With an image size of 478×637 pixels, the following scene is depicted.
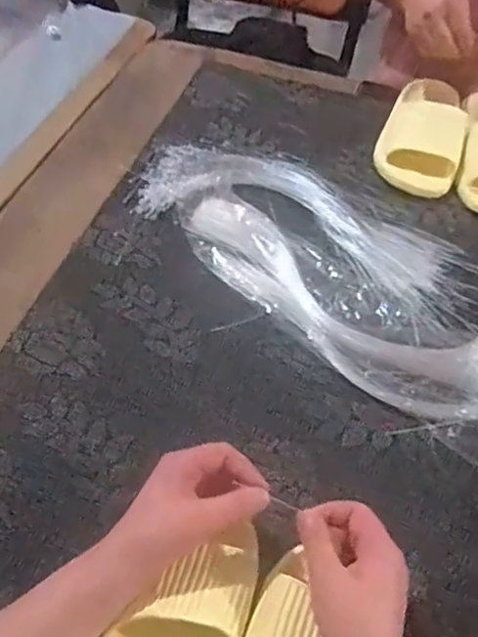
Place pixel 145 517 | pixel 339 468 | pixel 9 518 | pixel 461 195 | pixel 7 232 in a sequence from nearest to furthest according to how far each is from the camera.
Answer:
pixel 145 517 → pixel 9 518 → pixel 339 468 → pixel 7 232 → pixel 461 195

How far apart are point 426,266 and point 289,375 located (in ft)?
0.795

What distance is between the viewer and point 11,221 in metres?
0.736

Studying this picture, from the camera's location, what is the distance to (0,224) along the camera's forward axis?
730 mm

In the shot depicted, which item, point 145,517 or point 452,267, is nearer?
point 145,517

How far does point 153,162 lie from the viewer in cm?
80.8

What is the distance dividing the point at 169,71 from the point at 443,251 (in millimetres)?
499

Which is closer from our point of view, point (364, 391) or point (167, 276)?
point (364, 391)

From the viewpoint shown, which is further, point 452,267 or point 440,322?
point 452,267

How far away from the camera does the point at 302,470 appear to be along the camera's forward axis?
56.3 cm

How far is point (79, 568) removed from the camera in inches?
16.07

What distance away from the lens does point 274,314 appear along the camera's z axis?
663 mm

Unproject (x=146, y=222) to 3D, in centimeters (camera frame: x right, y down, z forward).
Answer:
(-11.4, -11.5, 73.9)

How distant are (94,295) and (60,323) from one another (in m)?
0.053

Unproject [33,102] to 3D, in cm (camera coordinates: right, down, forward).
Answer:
(-35.6, -37.0, 104.7)

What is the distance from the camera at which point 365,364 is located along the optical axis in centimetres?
63.5

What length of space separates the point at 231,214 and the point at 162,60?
39.6 centimetres

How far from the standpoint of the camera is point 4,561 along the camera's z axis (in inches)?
18.87

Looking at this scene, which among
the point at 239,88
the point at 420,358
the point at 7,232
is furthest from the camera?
the point at 239,88

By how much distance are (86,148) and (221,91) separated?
23.4 cm

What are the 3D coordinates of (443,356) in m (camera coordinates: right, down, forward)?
(0.206, 0.041, 0.641)

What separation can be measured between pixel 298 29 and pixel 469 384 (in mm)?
1084

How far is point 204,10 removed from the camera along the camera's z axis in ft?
7.685
